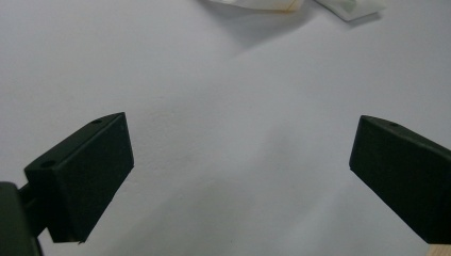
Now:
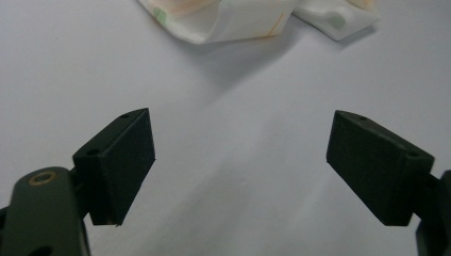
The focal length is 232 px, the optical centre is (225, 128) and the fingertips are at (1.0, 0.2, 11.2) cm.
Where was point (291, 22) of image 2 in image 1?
[308, 3]
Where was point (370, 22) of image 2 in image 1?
[377, 9]
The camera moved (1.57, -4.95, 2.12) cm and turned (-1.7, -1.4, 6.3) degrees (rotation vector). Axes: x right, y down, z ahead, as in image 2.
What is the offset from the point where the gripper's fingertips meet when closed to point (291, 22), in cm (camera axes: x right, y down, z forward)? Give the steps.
In image 1: (308, 3)
Lens distortion: small
Corrected for the turn = (308, 3) rotated by (1.7, 1.4, -6.3) degrees = (301, -16)
Shift in y = -16 − 22 = -38 px
Pixels from centre = -16 − 128 = -144 px
Depth = (focal length × move down − pixels from centre × move ahead) / shift = (232 × (-4.95) − (-144) × 2.12) / (-38) = (-1148.4 − (-305.28)) / (-38) = -843.12 / (-38) = 22.2 cm
Right of the camera = (x − centre x) × depth / focal length = (291 − 225) × 22.2 / 232 = 6.3 cm
Down from the camera = (y − centre y) × depth / focal length = (22 − 128) × 22.2 / 232 = -10.1 cm
Offset = (right, down, depth) − fingertips = (6.3, -10.1, 22.2) − (1.0, 0.2, 11.2) = (5.3, -10.3, 11.0) cm
Would the fingertips close on that exact spot? no
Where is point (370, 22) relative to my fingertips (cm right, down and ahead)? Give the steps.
In image 1: (377, 9)
Lens distortion: small
Corrected for the turn = (377, 9) rotated by (1.7, 1.4, -6.3) degrees = (373, -19)
Shift in y = -19 − 22 = -41 px
Pixels from centre = -19 − 128 = -147 px
Depth = (focal length × move down − pixels from centre × move ahead) / shift = (232 × (-4.95) − (-147) × 2.12) / (-41) = (-1148.4 − (-311.64)) / (-41) = -836.76 / (-41) = 20.4 cm
Right of the camera ≈ 12.9 cm
Down from the camera ≈ -9.4 cm
Offset = (right, down, depth) − fingertips = (12.9, -9.4, 20.4) − (1.0, 0.2, 11.2) = (11.9, -9.6, 9.2) cm
Would the fingertips close on that exact spot? no
